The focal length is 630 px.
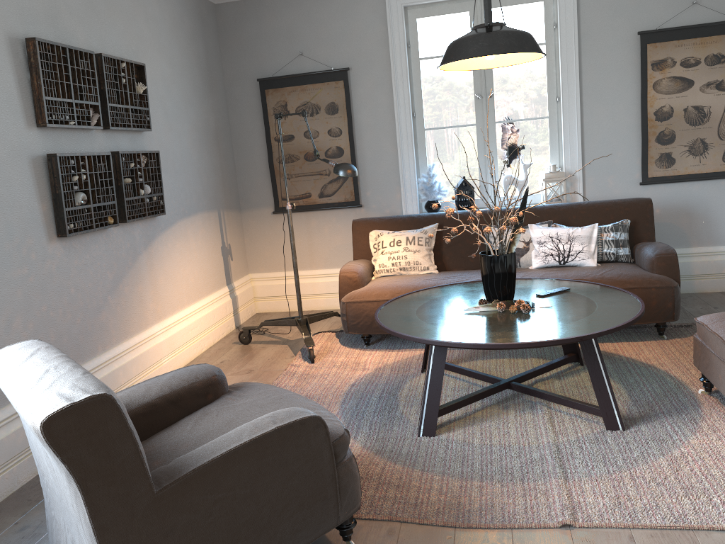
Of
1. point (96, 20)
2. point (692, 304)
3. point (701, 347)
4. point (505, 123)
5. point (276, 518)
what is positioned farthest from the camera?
point (505, 123)

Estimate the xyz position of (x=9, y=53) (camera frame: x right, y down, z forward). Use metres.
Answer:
(-1.63, -0.99, 2.90)

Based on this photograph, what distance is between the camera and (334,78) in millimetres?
5127

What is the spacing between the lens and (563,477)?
2387 mm

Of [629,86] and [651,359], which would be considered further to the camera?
[629,86]

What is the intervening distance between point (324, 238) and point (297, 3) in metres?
1.93

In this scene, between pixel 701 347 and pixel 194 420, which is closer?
pixel 194 420

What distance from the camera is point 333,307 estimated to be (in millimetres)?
5500

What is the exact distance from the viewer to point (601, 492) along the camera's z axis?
7.46ft

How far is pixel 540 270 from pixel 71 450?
10.7 ft

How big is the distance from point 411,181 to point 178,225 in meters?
1.92

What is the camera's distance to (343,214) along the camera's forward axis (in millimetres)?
5373

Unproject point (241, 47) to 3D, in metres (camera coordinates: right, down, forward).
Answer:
(-1.01, -1.85, 5.26)

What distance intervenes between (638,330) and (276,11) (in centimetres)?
370

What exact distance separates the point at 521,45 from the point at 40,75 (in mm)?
2246

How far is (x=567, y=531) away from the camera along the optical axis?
2.08 metres

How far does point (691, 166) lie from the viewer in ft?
15.6

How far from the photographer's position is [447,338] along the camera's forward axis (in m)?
2.69

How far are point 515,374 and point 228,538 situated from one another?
219cm

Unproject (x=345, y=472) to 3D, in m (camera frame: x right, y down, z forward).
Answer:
(-0.05, 0.64, 1.97)

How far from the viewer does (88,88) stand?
134 inches

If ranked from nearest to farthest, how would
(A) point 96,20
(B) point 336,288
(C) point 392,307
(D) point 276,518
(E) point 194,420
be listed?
(D) point 276,518 → (E) point 194,420 → (C) point 392,307 → (A) point 96,20 → (B) point 336,288

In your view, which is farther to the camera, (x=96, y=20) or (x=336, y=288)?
(x=336, y=288)
